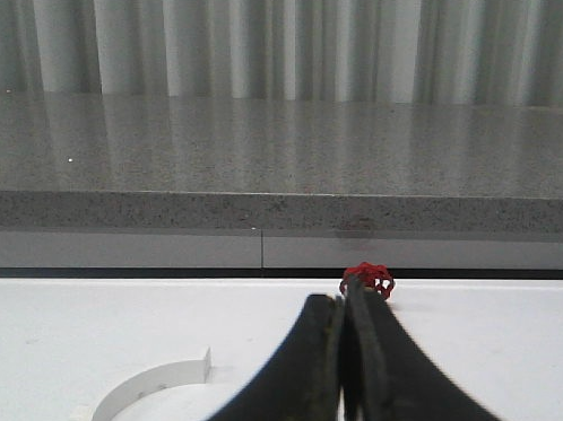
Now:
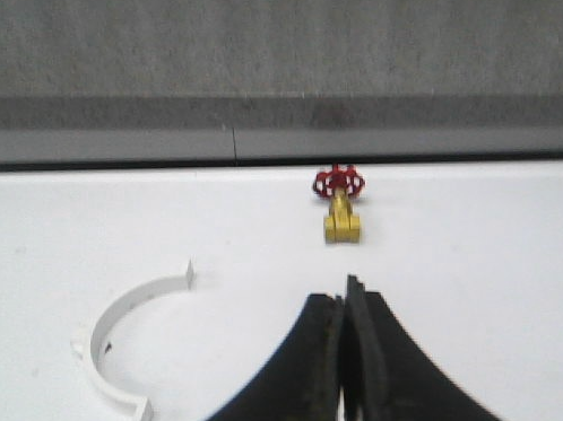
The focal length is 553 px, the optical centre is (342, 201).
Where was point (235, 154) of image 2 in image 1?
[262, 263]
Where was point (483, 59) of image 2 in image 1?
[505, 174]
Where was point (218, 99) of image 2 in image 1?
[250, 201]
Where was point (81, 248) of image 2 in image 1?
[94, 341]
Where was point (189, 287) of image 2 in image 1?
[205, 379]
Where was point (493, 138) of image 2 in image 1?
[523, 249]
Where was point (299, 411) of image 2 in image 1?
on the gripper
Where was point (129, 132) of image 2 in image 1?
[159, 235]
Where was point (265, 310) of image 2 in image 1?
hidden
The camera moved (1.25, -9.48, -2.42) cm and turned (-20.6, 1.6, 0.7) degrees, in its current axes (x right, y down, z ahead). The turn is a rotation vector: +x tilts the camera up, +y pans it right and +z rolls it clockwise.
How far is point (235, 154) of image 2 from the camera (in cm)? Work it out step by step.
In image 1: (262, 263)
Lens distortion: small
Corrected for the turn = (262, 263) rotated by (20.6, -1.6, -0.7) degrees = (243, 62)
Shift in y = 62 − 154 = -92 px
Pixels from centre = 62 − 201 = -139 px
Depth = (focal length × move down − pixels from centre × move ahead) / shift = (553 × (-9.48) − (-139) × (-2.42)) / (-92) = (-5242.44 − 336.38) / (-92) = -5578.82 / (-92) = 60.6 cm
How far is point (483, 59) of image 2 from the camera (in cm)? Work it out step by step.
In image 1: (505, 174)
Lens distortion: small
Corrected for the turn = (505, 174) rotated by (20.6, -1.6, -0.7) degrees = (500, -39)
Shift in y = -39 − 59 = -98 px
Pixels from centre = -39 − 201 = -240 px
Depth = (focal length × move down − pixels from centre × move ahead) / shift = (553 × (-9.48) − (-240) × (-2.42)) / (-98) = (-5242.44 − 580.8) / (-98) = -5823.24 / (-98) = 59.4 cm
